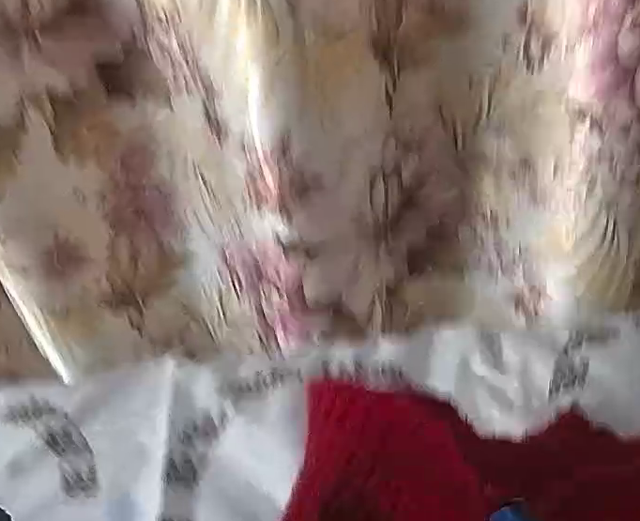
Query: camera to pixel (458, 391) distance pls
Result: around 29.5 cm
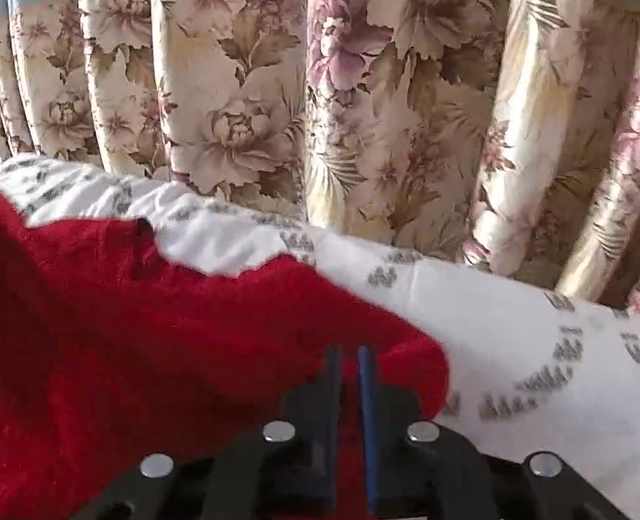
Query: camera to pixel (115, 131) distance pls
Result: around 61.0 cm
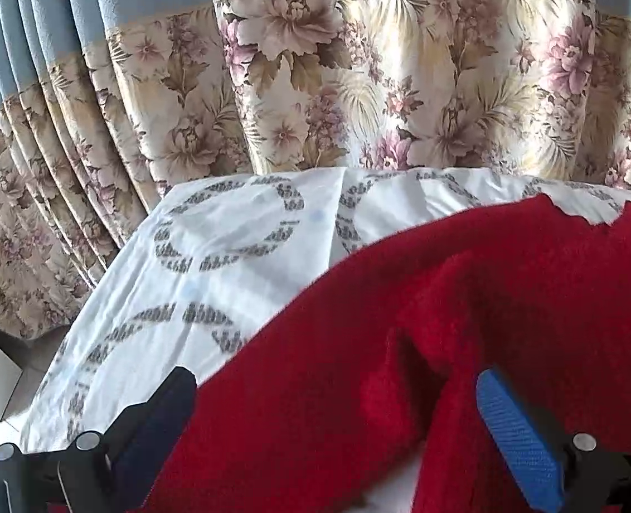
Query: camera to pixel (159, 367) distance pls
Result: around 23.3 cm
